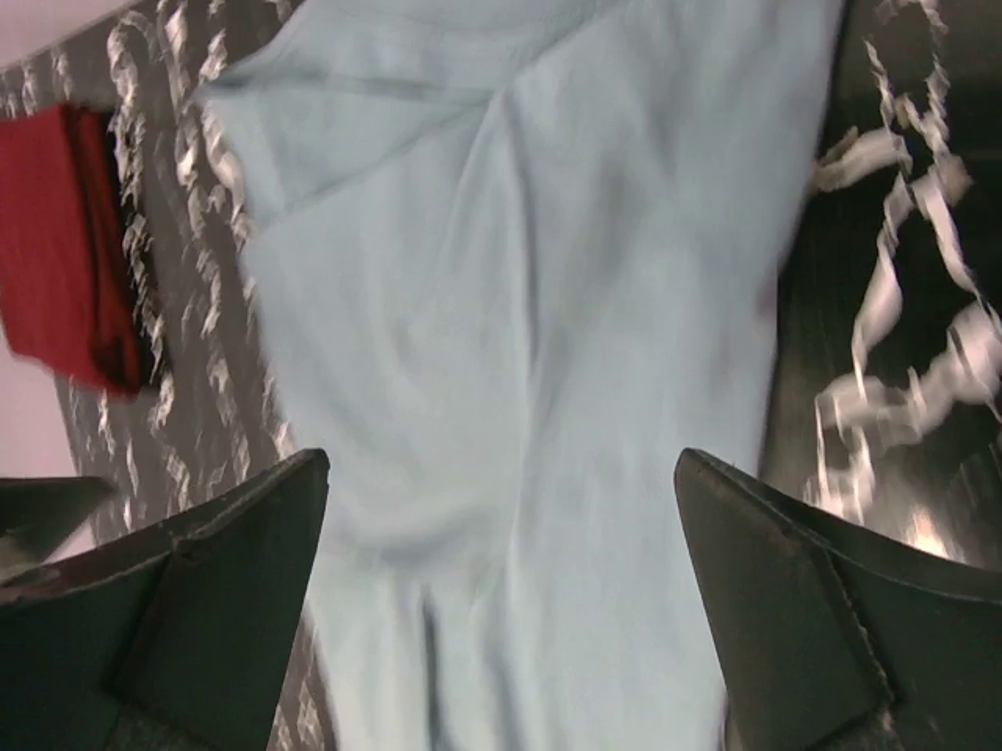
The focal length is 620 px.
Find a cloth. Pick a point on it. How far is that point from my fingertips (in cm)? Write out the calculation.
Where the fingertips would meet: pixel (499, 462), depth ≈ 14.9 cm
Cloth: pixel (64, 277), depth ≈ 48.3 cm
Forward = object depth − fingertip depth = 48.3 − 14.9 = 33.4 cm
Right of the fingertips ≈ -35.1 cm
Down from the fingertips ≈ -10.3 cm
Straight-line distance = √(forward² + right² + down²) = √(33.4² + (-35.1)² + (-10.3)²) = 49.5 cm
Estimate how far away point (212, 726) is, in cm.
9.1
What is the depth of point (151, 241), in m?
0.436
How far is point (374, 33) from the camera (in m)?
0.269
